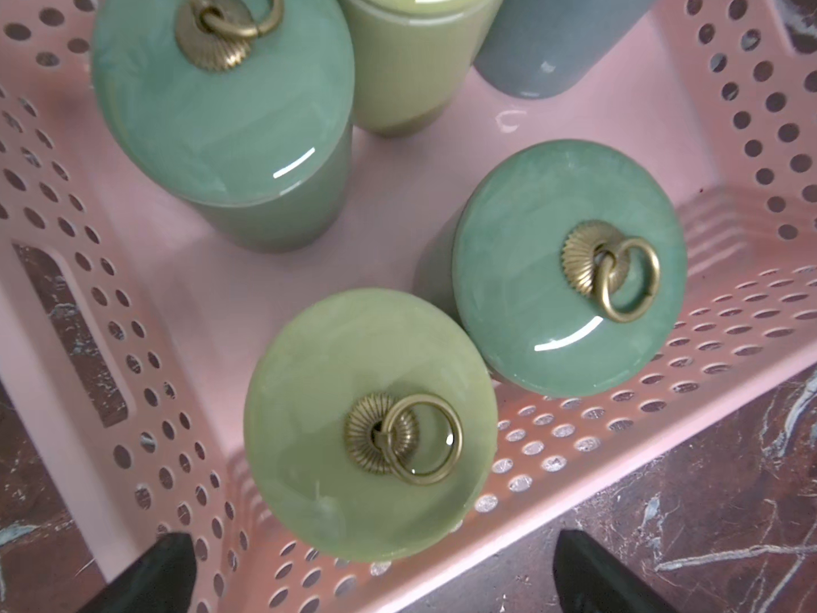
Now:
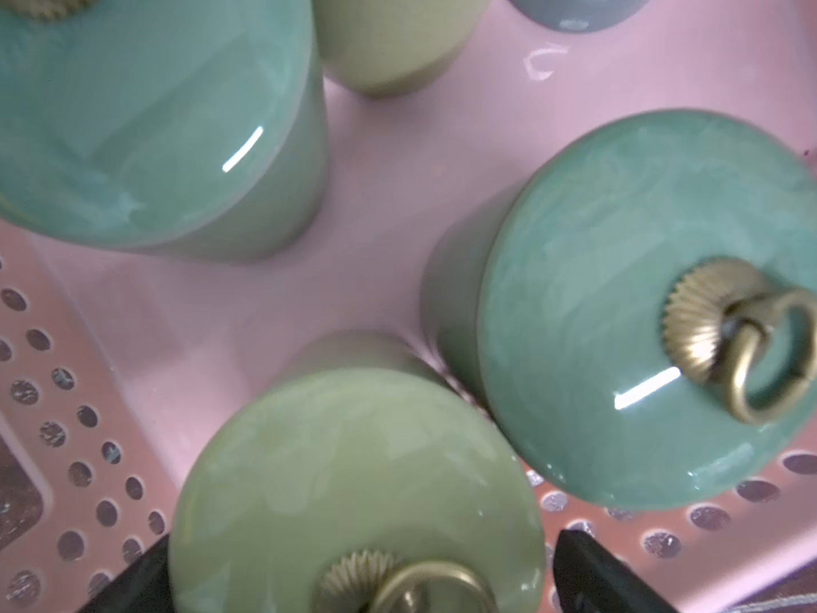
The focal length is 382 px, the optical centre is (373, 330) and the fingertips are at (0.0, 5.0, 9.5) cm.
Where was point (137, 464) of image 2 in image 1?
[185, 405]
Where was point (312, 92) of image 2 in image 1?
[347, 126]
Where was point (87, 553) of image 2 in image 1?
[157, 452]
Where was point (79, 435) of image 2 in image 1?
[149, 370]
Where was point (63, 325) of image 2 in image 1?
[136, 293]
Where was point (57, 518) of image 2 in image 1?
[138, 421]
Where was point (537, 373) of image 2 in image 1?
[488, 291]
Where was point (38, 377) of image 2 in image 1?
[123, 324]
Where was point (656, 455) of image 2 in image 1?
[565, 345]
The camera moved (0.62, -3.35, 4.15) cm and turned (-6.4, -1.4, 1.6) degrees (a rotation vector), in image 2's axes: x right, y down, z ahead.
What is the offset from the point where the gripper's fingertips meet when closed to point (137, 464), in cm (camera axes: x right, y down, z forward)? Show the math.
Match in image 1: (185, 405)
Lens distortion: small
With the camera's turn undone = (185, 405) rotated by (6.4, 1.4, -1.6) degrees = (201, 366)
Parallax in y = 366 - 464 = -98 px
Pixels from centre = 366 - 330 = 36 px
Depth = (focal length * move down - pixels from centre * move ahead) / parallax = (382 * (-3.35) - 36 * 4.15) / (-98) = (-1279.7 - 149.4) / (-98) = -1429.1 / (-98) = 14.6 cm
Right of the camera ≈ -9.0 cm
Down from the camera ≈ 4.8 cm
Offset = (right, down, depth) - fingertips = (-9.0, 4.8, 14.6) - (0.0, 5.0, 9.5) = (-9.0, -0.2, 5.1) cm
Between the fingers? no
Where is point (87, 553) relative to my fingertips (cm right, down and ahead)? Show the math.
Match in image 1: (157, 452)
Lens distortion: small
With the camera's turn undone = (157, 452) rotated by (6.4, 1.4, -1.6) degrees = (178, 411)
Parallax in y = 411 - 553 = -142 px
Pixels from centre = 411 - 330 = 81 px
Depth = (focal length * move down - pixels from centre * move ahead) / parallax = (382 * (-3.35) - 81 * 4.15) / (-142) = (-1279.7 - 336.15) / (-142) = -1615.85 / (-142) = 11.4 cm
Right of the camera ≈ -8.6 cm
Down from the camera ≈ 6.2 cm
Offset = (right, down, depth) - fingertips = (-8.6, 6.2, 11.4) - (0.0, 5.0, 9.5) = (-8.6, 1.2, 1.9) cm
Between the fingers? no
